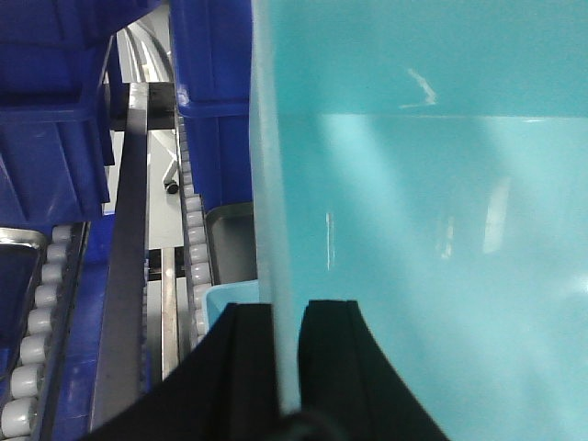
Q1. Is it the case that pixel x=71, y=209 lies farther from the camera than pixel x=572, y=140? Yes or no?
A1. Yes.

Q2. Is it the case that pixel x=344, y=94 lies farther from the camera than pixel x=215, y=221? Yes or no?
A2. No.

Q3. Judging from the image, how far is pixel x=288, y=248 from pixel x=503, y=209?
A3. 10.9 centimeters.

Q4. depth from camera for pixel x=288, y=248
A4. 22.5 centimeters.

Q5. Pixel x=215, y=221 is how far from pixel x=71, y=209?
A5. 18.5 centimeters.

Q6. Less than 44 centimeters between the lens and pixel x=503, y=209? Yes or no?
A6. Yes.

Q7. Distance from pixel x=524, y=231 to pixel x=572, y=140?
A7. 5.9 centimeters.

